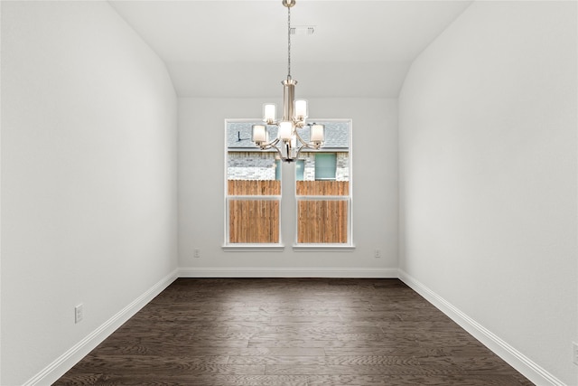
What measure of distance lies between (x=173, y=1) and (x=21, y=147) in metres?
1.79

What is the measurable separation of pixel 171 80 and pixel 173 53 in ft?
1.81

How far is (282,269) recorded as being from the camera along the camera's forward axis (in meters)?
4.87

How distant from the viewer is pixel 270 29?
3.41 meters

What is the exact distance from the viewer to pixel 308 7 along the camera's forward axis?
9.90 feet

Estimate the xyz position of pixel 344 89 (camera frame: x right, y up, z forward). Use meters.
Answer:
(0.75, 1.40, 4.70)

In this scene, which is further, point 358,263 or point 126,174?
point 358,263

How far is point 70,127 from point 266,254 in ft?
10.1

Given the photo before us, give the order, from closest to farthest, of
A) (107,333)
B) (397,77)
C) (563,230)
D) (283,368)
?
(563,230) → (283,368) → (107,333) → (397,77)

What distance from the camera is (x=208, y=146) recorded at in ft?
15.9

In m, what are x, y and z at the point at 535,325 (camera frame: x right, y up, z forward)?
(1.55, -0.84, 2.18)

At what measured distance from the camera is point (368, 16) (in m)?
3.17

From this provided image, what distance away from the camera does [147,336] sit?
2.84m

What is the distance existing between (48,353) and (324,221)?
3.51 metres

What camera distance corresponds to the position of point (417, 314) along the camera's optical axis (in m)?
3.38

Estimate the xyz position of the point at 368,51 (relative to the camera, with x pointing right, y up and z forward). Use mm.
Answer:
(921, 1624, 3988)

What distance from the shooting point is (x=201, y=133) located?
15.9ft

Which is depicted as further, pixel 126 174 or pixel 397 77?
pixel 397 77

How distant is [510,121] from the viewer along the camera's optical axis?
2404 mm

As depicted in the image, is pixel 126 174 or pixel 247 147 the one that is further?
pixel 247 147

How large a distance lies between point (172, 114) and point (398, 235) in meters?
3.49

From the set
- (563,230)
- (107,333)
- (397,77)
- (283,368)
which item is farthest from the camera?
(397,77)

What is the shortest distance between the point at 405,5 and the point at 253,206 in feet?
10.1
